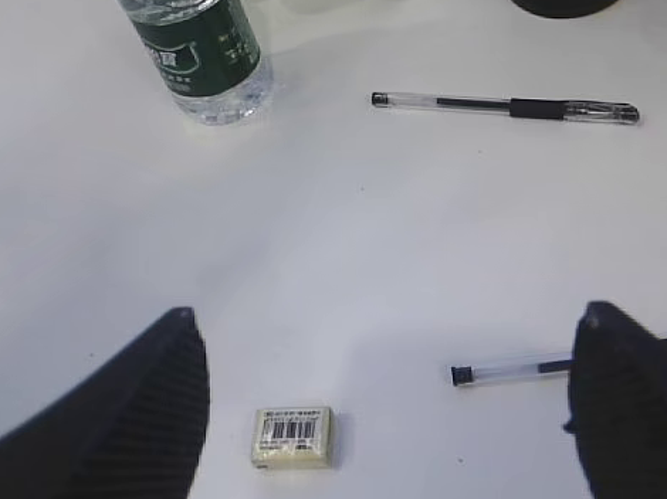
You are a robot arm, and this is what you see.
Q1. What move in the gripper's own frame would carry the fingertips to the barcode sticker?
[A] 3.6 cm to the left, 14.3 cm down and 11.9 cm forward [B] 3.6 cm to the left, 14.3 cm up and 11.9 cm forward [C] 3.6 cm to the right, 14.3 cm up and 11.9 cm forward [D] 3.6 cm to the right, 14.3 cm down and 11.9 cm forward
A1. A

